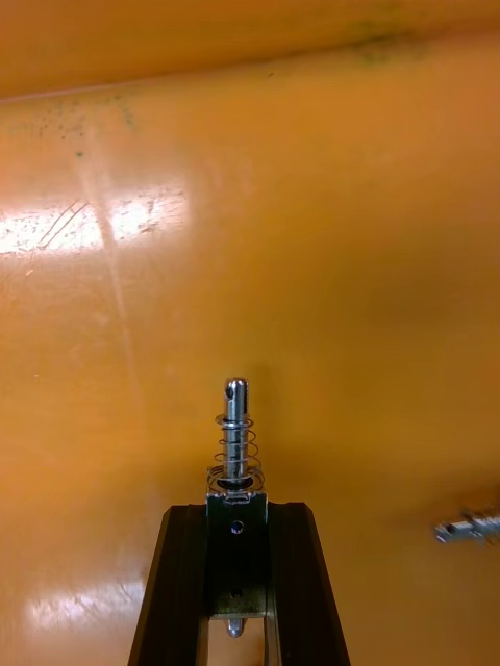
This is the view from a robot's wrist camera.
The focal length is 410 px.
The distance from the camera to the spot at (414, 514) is 4.7 inches.
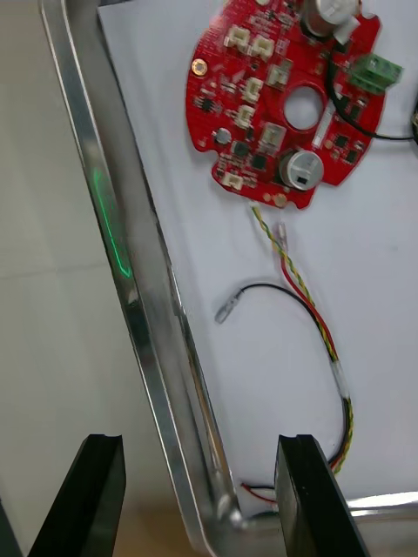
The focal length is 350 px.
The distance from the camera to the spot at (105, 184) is 5.9 inches.
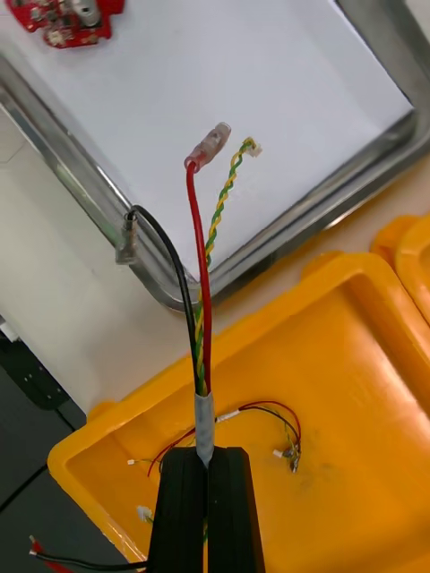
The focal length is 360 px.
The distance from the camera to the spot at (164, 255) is 12.0 inches.
